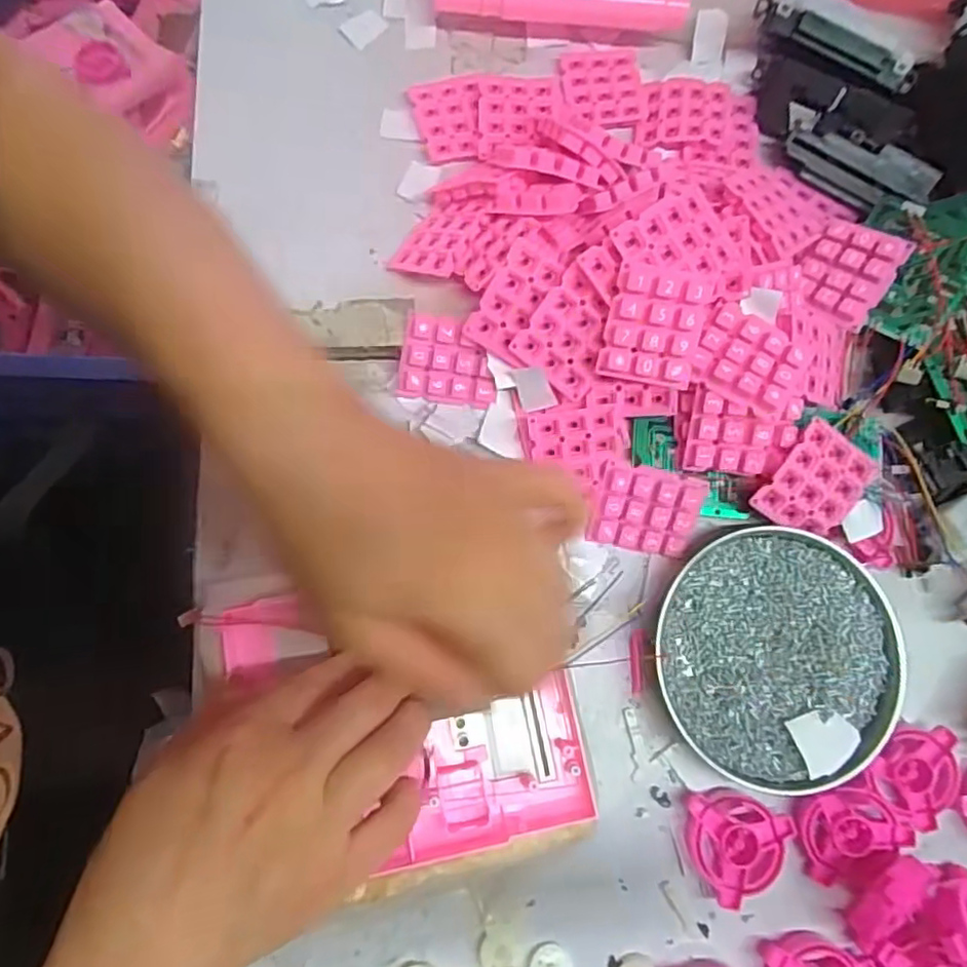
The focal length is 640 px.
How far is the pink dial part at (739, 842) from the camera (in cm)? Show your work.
Opposite edges: (729, 790), (730, 909)
True size ≈ 6.3 cm
Apparent size = √((730 − 729)² + (909 − 790)²) = 119 px
Distance = focal length × true size ÷ apparent size = 640 × 6.3 ÷ 119 = 33.9 cm
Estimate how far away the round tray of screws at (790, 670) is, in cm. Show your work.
Opposite edges: (780, 525), (780, 795)
True size ≈ 15.0 cm
Apparent size = 795 − 525 = 270 px
Distance = focal length × true size ÷ apparent size = 640 × 15.0 ÷ 270 = 35.6 cm
